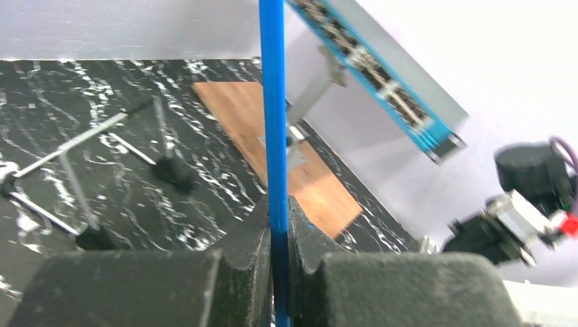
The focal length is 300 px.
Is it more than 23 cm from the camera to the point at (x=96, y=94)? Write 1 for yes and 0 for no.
1

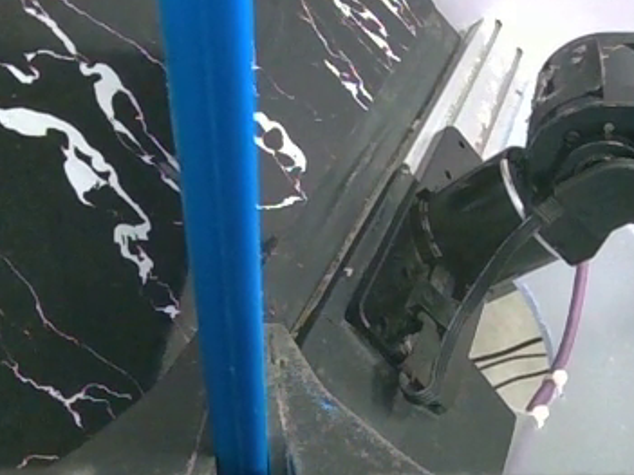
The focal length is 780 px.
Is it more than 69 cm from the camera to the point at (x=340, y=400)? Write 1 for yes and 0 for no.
0

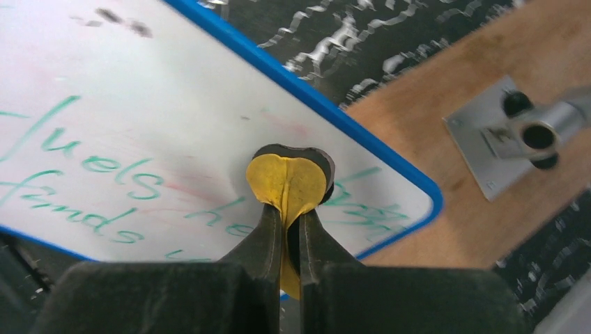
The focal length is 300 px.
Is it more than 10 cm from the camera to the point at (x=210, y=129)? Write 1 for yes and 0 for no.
1

